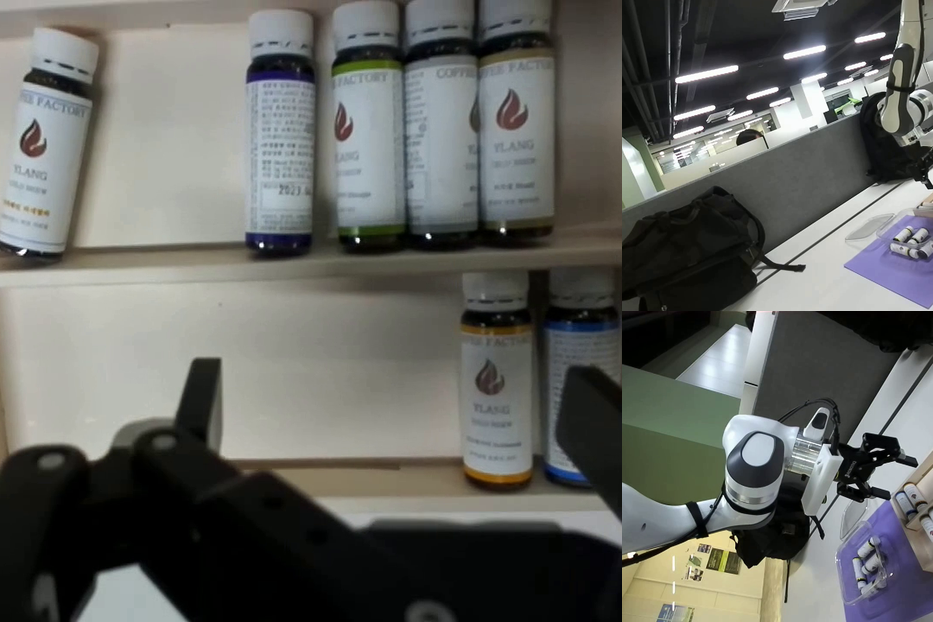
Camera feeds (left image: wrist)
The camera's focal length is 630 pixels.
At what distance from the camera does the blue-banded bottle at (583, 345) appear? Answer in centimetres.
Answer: Somewhere near 21cm.
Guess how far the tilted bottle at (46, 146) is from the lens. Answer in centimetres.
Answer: The depth is 22cm.
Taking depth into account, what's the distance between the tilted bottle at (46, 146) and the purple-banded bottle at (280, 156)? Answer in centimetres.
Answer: About 8cm.
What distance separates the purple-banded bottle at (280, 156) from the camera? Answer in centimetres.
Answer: Somewhere near 21cm.
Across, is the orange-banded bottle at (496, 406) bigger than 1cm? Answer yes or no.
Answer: Yes
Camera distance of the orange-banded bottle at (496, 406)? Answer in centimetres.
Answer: Depth: 22cm.
